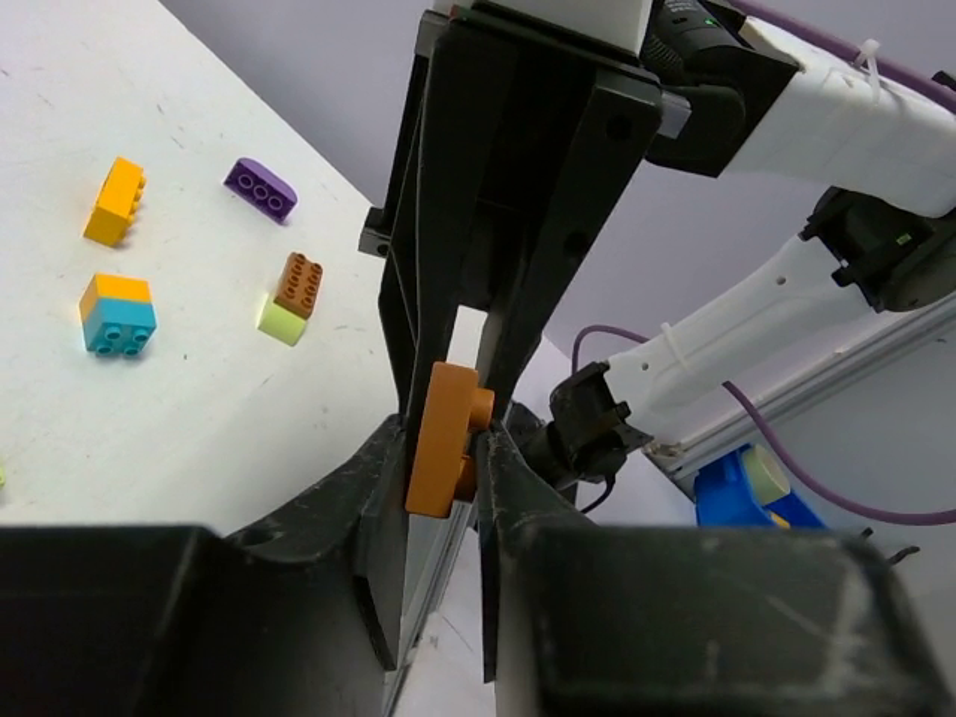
**If the robot turned its wrist camera as little as possible so that the cyan lego brick at (x=117, y=327) ended up dead centre, would it turn left or right? Return JSON.**
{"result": "left"}

**A robot reported the purple brick at (x=250, y=179) as the less distant object compared with the cyan lego brick at (x=117, y=327). Was that report accurate? Return JSON.**
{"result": "no"}

**With depth measured from the camera, does `depth(the purple brick at (x=250, y=179)) > depth(the cyan lego brick at (x=117, y=327))` hold? Return JSON.**
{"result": "yes"}

